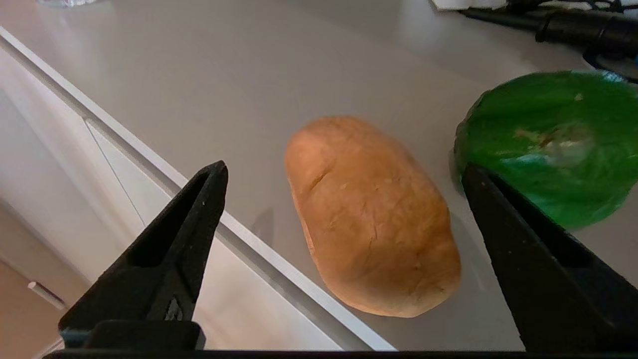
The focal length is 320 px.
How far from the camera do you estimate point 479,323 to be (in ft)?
0.465

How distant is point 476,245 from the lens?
16.7 cm

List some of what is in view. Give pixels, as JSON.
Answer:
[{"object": "glossy green bell pepper", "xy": [545, 136]}, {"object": "oblong tan-brown potato", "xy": [371, 215]}]

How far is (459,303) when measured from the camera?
0.147m
